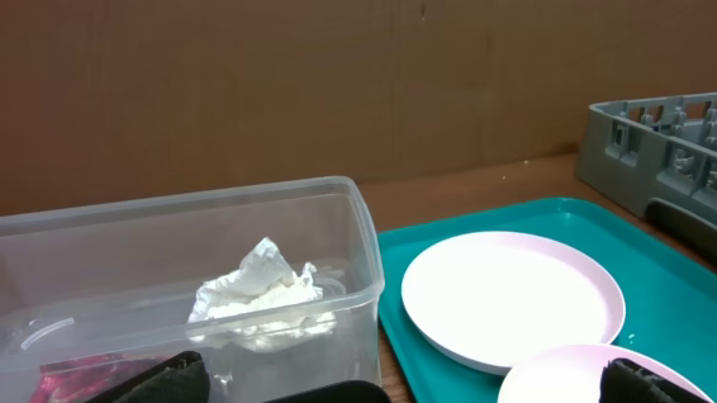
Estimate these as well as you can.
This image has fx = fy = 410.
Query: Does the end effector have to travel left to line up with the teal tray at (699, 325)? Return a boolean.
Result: False
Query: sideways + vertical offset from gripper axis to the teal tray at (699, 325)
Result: Right 24.1 cm, down 14.6 cm
